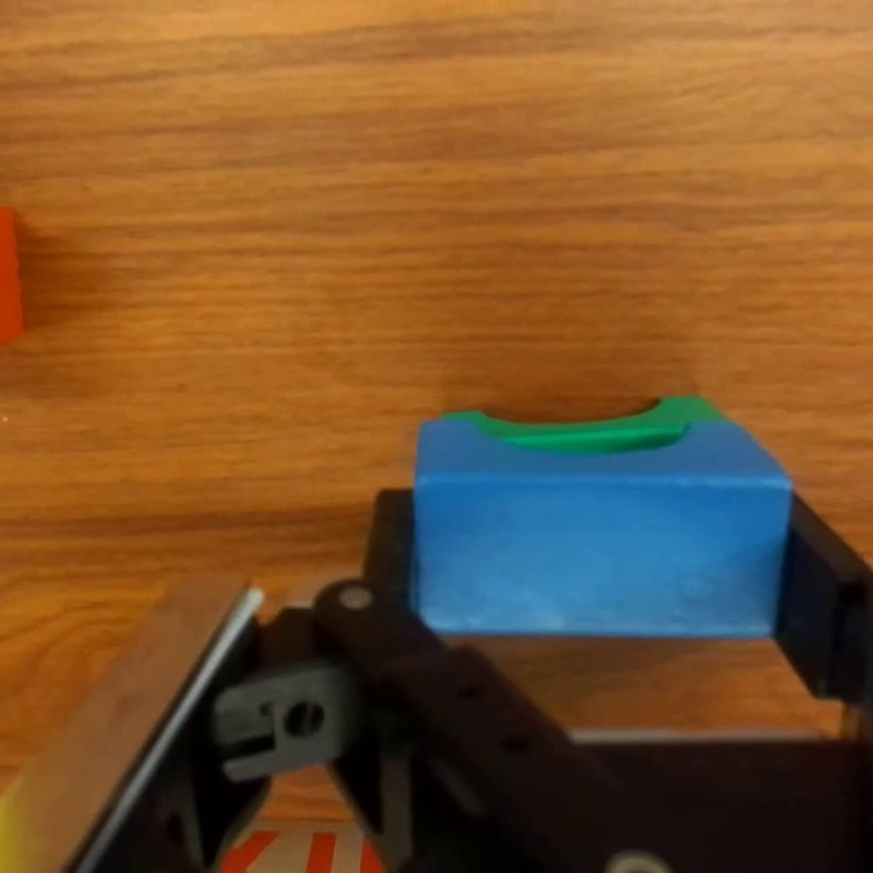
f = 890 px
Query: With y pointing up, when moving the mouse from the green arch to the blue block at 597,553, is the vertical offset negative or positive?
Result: negative
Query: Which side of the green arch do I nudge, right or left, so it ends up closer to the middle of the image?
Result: right
